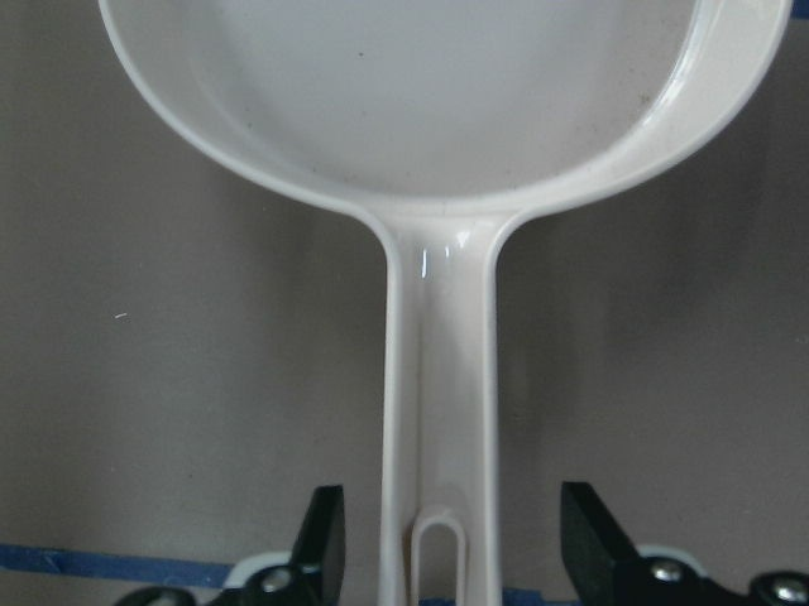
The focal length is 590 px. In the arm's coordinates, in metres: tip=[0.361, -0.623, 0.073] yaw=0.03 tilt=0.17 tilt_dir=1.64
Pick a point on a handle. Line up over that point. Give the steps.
Handle: at (439, 460)
Where the gripper would land: (449, 508)
Gap right in the image ≈ -0.003 m
Gap up in the image ≈ 0.013 m
Image right, in the arm's axes = (cos(yaw), sin(yaw)) = (cos(0.03), sin(0.03)) = (1.000, 0.030)
Image up, in the arm's axes = (-sin(yaw), cos(yaw)) = (-0.030, 1.000)
Move = gap right × image right + gap up × image up = -0.003 × (1.000, 0.030) + 0.013 × (-0.030, 1.000) = (-0.003, 0.013) m
Target = tip + move = (0.361, -0.623) + (-0.003, 0.013) = (0.358, -0.610) m
Length of the move = √((-0.003)² + 0.013²) = 0.013 m
Already lined up (within 0.02 m)? 0.013 < 0.02, so yes
